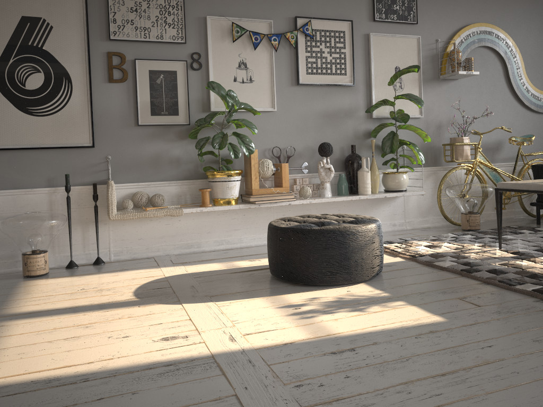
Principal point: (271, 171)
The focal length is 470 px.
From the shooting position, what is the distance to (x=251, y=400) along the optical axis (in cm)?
145

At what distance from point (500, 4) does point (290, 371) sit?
190 inches

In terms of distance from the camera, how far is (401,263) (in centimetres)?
317

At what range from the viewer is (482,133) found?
183 inches

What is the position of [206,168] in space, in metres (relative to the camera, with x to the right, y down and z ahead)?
(-0.53, -0.03, 3.81)

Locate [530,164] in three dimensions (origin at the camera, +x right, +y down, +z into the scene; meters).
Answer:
(2.85, -0.08, 5.16)

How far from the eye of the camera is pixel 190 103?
12.7 feet

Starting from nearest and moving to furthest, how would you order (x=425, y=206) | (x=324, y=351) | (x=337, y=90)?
(x=324, y=351) < (x=337, y=90) < (x=425, y=206)

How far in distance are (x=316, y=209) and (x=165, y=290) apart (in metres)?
1.88

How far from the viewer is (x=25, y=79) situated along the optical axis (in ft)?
11.3

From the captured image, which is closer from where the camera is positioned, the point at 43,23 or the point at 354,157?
the point at 43,23

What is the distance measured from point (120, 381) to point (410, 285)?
64.9 inches

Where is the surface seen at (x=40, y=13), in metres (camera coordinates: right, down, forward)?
(-1.71, -1.17, 3.46)

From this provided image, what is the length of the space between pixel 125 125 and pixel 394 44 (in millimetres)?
2630

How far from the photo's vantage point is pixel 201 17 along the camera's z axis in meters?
3.90

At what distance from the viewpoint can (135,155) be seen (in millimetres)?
3729

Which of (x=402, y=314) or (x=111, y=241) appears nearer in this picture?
(x=402, y=314)

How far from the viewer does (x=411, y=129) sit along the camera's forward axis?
4.33 meters

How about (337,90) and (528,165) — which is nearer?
(337,90)

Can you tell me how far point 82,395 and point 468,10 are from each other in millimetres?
4892

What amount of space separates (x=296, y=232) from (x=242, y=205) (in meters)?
1.09

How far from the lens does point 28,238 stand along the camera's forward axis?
310 centimetres

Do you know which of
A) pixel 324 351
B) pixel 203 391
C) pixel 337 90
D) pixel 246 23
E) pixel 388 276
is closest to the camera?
pixel 203 391
